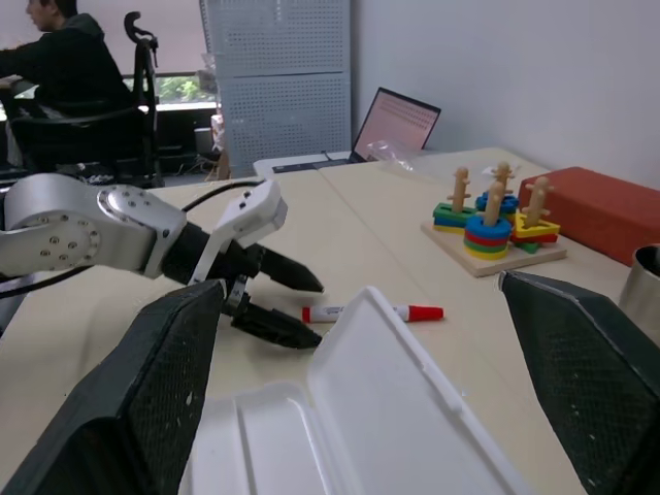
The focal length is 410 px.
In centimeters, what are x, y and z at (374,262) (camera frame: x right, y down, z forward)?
(6.1, 1.6, 49.2)

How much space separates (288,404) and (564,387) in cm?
25.4

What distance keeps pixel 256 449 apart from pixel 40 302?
0.308 metres

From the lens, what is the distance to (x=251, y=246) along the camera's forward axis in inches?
14.30

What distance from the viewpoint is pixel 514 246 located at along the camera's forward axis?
0.495 metres

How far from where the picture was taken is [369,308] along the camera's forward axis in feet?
0.913

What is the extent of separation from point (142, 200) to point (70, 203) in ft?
0.189

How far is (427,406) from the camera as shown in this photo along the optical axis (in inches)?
8.33

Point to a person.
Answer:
(62,73)

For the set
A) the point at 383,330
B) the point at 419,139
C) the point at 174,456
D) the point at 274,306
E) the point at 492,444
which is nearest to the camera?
the point at 174,456

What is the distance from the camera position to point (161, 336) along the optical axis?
2.68 inches

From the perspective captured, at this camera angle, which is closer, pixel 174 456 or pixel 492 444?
pixel 174 456

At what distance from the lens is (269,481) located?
252mm

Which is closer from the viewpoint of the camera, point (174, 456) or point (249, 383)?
point (174, 456)

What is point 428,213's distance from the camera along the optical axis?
2.029 feet

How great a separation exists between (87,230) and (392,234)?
0.374 meters

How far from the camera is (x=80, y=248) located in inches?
11.81

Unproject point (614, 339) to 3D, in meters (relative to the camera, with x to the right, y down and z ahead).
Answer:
(0.047, 0.015, 0.065)
